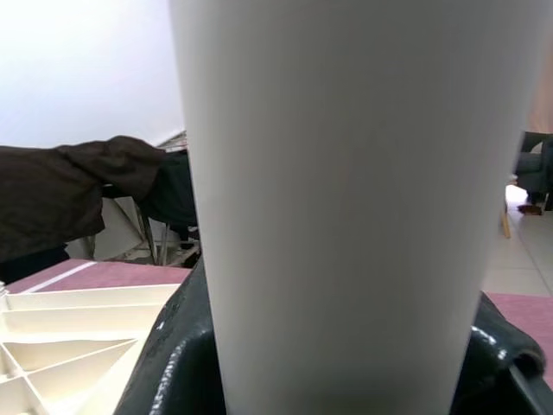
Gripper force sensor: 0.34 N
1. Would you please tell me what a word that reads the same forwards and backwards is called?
A palindrome
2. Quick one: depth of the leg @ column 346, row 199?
about 5.5 centimeters
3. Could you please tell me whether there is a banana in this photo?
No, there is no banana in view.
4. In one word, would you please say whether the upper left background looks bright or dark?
Bright
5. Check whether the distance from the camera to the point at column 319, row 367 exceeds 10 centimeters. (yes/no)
no
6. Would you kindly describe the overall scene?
A large, smooth, pale grey object fills the middle of the view, with glossy black parts on either side near the bottom. To the left are a cream-coloured divided tray on a pinkish surface and some dark cloth draped behind it. A white wall and a light tiled floor can be seen in the background.
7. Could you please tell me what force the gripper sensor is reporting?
0.34 N
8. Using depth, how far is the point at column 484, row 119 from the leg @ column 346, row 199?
about 2.3 centimeters
